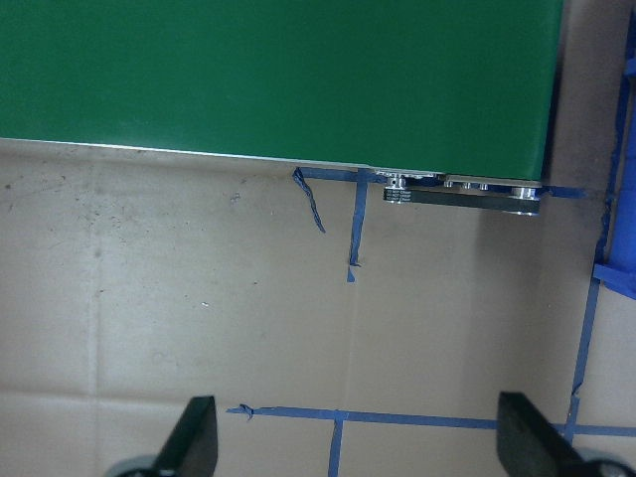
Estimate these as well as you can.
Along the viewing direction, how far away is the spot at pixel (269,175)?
roughly 0.431 meters

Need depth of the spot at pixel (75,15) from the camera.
roughly 0.347 meters

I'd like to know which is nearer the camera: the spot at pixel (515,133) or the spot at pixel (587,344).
the spot at pixel (515,133)

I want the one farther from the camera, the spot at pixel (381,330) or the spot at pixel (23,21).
the spot at pixel (381,330)

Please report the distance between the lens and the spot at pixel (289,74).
roughly 0.355 meters

